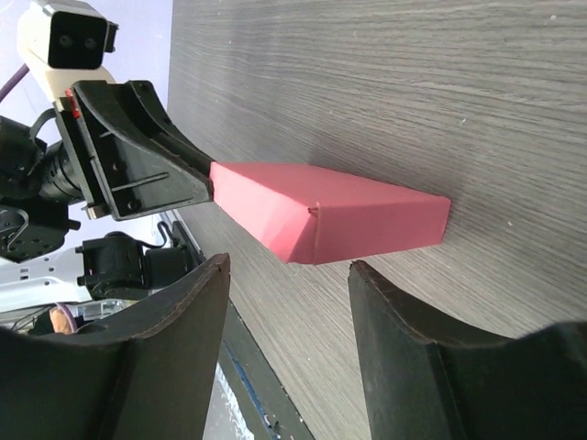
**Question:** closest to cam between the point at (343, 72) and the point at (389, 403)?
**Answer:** the point at (389, 403)

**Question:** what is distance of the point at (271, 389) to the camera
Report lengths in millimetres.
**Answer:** 356mm

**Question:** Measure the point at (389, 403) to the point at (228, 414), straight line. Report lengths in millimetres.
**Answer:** 446mm

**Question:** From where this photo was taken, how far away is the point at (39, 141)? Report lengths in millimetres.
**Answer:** 287mm

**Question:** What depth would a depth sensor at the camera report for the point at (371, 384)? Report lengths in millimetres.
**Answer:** 101mm

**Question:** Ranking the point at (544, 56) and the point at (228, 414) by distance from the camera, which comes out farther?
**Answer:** the point at (228, 414)

